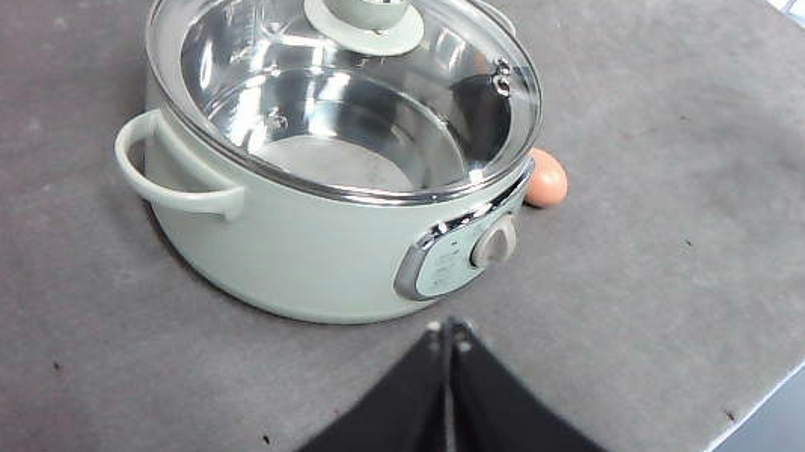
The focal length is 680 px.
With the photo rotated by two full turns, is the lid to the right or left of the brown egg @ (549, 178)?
Left.
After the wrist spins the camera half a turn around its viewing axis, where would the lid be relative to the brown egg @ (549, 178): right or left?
Right.
